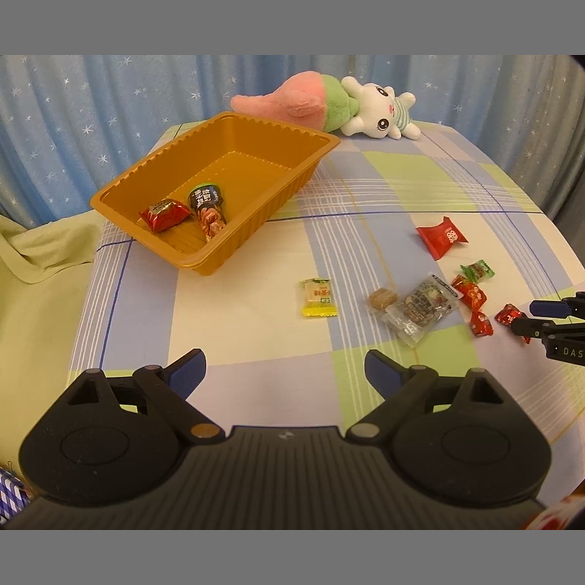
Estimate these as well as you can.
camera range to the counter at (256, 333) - 23.8 centimetres
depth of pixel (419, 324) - 21.8 centimetres
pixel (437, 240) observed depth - 28.7 centimetres
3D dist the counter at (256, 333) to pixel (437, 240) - 23.4 centimetres
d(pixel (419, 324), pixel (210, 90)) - 70.7 centimetres
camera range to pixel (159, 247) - 21.5 centimetres
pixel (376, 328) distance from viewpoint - 23.9 centimetres
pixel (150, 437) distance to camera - 5.2 centimetres
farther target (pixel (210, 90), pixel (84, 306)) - pixel (210, 90)
